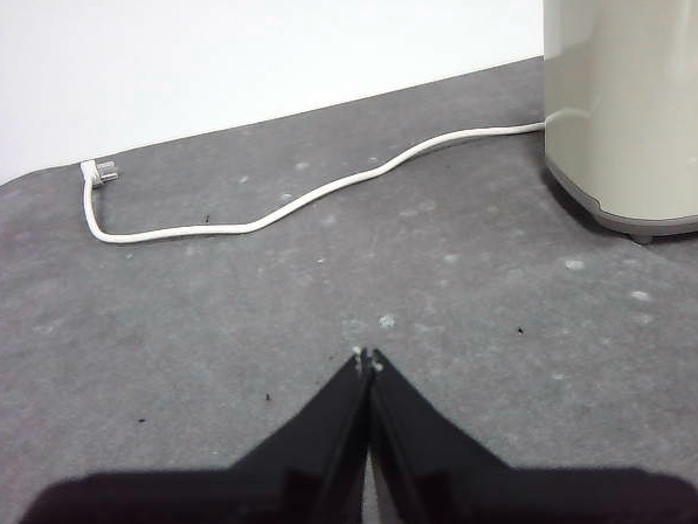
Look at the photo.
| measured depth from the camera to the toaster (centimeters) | 28.2 |
